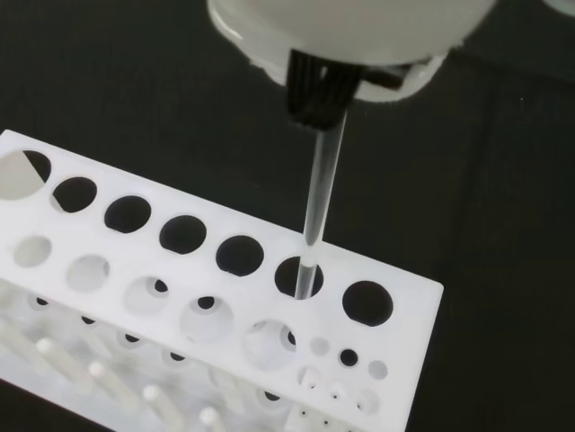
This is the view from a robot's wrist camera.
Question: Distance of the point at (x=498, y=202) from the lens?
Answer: About 0.379 meters

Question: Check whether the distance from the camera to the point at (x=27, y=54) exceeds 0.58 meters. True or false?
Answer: False

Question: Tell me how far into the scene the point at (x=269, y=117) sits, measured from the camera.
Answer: About 0.413 meters

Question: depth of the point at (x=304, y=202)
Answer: About 0.376 meters

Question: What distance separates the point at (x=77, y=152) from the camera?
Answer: About 0.393 meters

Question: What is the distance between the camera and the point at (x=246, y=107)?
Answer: About 0.418 meters

